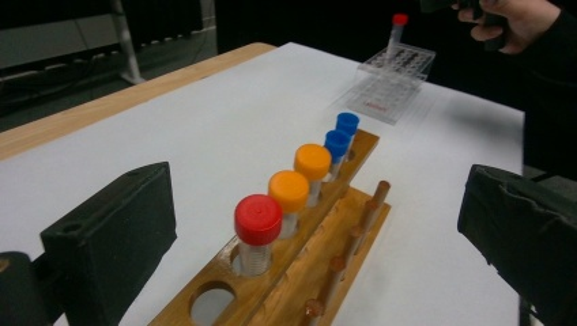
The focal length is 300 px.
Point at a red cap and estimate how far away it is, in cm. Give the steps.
Position in the image: (257, 211)
Endpoints: (257, 194), (257, 245)
Size in pixels = 245 - 194 = 51 px
Physical size ~ 2.2 cm
Depth = focal length * physical size / size in pixels = 300 * 2.2 / 51 = 12.9 cm
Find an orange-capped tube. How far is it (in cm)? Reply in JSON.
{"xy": [287, 182], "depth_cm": 14.9}
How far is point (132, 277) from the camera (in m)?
0.067
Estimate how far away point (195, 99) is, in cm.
46.3
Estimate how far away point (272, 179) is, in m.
0.150
